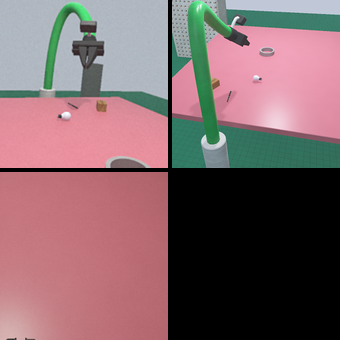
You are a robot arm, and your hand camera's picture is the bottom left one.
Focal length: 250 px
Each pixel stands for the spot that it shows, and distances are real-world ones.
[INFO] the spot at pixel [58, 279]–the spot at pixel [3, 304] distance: 9.5 cm
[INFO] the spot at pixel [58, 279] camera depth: 39.7 cm
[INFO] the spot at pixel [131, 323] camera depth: 36.3 cm
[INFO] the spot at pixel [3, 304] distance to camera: 35.4 cm
